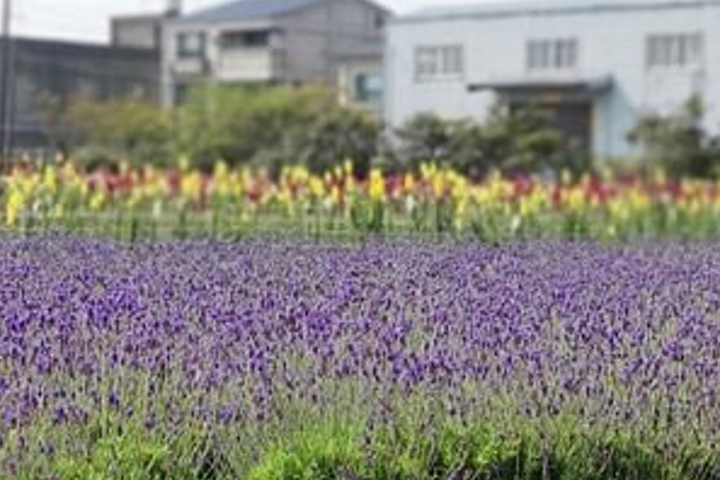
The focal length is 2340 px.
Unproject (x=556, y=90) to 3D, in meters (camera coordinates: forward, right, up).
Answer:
(57.63, 4.83, 3.67)

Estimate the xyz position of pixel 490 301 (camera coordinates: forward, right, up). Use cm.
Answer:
(1128, 63, -30)

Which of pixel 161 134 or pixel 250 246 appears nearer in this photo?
pixel 250 246

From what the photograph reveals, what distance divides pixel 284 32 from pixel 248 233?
2092 inches

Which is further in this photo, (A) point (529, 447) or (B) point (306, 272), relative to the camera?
(B) point (306, 272)

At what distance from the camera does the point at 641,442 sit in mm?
8373

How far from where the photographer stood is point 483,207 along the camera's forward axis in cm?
2416

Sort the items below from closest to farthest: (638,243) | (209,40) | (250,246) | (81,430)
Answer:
(81,430) → (250,246) → (638,243) → (209,40)

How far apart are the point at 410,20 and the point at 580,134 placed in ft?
18.6

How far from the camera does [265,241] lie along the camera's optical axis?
1846 cm

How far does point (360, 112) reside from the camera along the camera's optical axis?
182 ft

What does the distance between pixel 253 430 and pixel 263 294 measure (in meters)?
3.15

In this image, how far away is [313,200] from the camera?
24.7 m

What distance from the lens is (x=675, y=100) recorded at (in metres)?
55.0

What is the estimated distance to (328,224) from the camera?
22.6 meters

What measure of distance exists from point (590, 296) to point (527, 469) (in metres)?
4.13

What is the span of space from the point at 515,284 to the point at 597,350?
10.8 ft

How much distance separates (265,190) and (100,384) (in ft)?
51.3

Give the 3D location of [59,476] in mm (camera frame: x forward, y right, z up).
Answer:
(6968, -885, -698)

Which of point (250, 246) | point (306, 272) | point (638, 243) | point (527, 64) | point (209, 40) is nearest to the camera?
point (306, 272)

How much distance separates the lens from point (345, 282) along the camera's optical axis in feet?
39.5

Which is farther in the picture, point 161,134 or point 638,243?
point 161,134

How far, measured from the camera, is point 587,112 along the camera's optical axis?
190 ft
